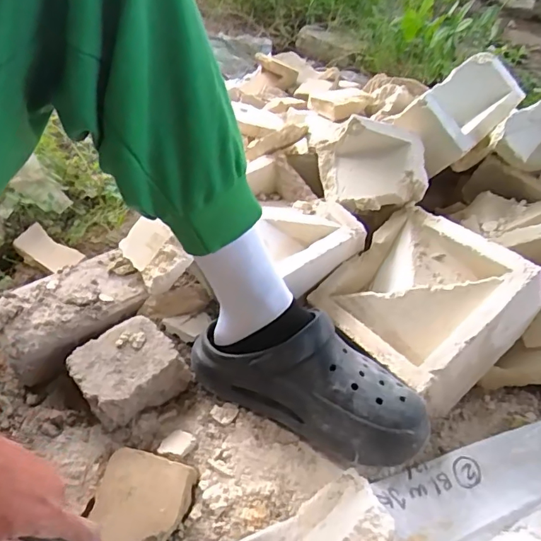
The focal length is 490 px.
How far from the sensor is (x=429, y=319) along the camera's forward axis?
1.915 feet

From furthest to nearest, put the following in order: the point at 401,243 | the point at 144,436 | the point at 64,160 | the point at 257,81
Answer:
1. the point at 257,81
2. the point at 64,160
3. the point at 401,243
4. the point at 144,436

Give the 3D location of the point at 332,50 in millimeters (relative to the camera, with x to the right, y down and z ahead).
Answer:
(155, -549, 1228)

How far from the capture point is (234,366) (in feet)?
1.746

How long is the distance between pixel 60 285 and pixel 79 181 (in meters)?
0.295

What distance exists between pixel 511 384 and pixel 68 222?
681mm

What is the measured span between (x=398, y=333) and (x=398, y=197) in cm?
18.1

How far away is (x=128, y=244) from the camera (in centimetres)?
63.7

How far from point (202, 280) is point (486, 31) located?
0.899 metres

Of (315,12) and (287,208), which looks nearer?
(287,208)

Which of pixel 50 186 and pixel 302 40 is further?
pixel 302 40

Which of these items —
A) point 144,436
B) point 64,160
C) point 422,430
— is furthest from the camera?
point 64,160

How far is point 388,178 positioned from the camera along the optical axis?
0.656m

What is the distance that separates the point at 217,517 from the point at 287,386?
0.145 metres

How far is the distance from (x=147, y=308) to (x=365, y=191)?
1.055 ft

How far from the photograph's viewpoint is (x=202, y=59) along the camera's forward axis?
37.8 cm

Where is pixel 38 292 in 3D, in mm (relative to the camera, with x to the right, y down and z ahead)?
(-286, 28, 607)

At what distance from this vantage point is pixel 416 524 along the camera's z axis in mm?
487

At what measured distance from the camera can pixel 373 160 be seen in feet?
2.223

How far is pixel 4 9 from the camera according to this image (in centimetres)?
31.4

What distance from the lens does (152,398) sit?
55.6 centimetres

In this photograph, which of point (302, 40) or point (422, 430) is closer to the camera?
point (422, 430)

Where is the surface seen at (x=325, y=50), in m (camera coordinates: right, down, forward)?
(0.139, -0.562, 1.255)
